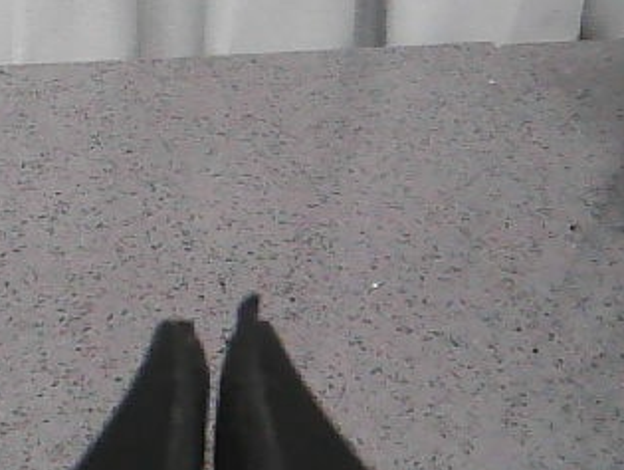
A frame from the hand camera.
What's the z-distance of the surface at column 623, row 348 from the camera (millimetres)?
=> approx. 409 millimetres
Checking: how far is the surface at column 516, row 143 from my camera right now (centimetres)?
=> approx. 51.7 centimetres
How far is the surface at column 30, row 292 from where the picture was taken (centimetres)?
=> approx. 38.5 centimetres
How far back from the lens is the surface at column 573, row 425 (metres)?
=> approx. 0.375 metres
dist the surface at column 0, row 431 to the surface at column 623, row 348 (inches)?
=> approx. 9.4 inches
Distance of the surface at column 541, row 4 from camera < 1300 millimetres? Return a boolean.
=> true
